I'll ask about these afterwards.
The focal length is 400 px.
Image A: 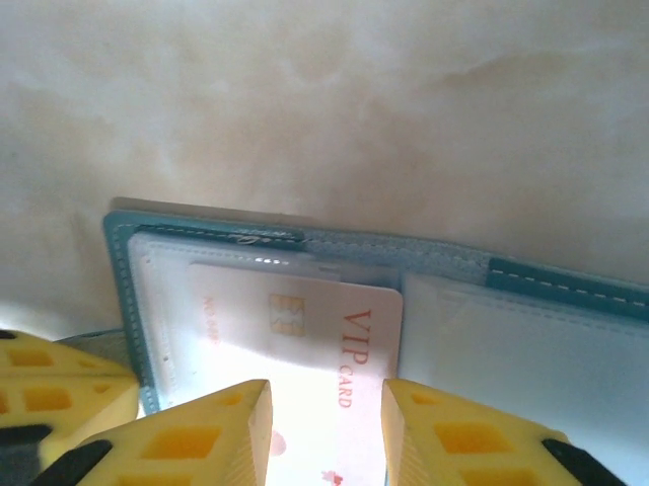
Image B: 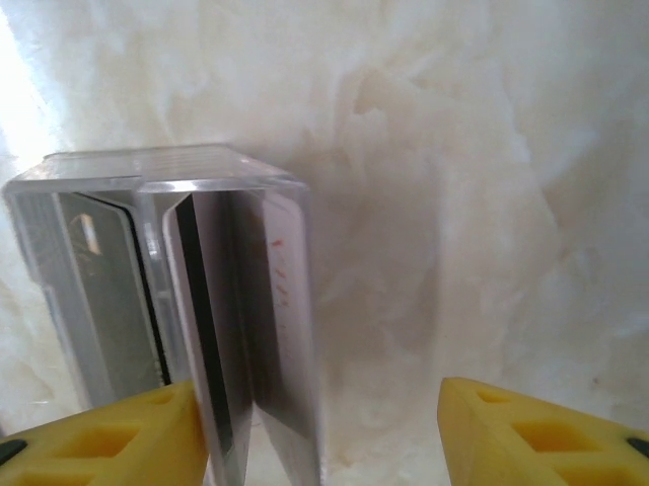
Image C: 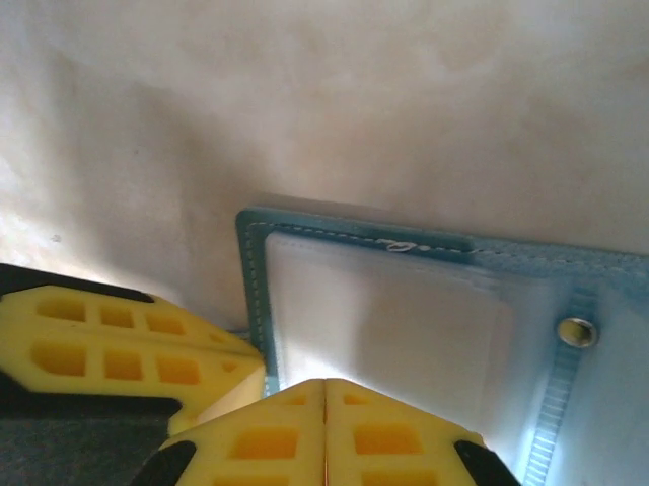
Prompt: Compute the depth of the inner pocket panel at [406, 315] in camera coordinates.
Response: 8.8 cm, roughly.

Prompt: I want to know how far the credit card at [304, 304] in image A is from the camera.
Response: It's 9.8 cm away.

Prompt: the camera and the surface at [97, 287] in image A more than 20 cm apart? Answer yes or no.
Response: no

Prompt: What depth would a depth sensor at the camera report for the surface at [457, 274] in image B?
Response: The surface at [457, 274] in image B sits about 15.4 cm away.

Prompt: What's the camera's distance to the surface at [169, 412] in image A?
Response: 7.3 cm, roughly.

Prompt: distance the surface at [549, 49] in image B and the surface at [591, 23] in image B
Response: Best guess: 1.5 cm.

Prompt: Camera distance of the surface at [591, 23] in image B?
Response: Somewhere near 12.7 cm.

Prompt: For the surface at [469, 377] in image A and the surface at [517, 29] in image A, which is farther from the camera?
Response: My answer is the surface at [469, 377] in image A.

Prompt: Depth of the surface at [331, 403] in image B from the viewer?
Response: I'd estimate 17.0 cm.

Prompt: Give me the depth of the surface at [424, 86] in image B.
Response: The surface at [424, 86] in image B sits about 13.0 cm away.

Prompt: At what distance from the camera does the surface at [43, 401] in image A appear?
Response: 9.7 cm.

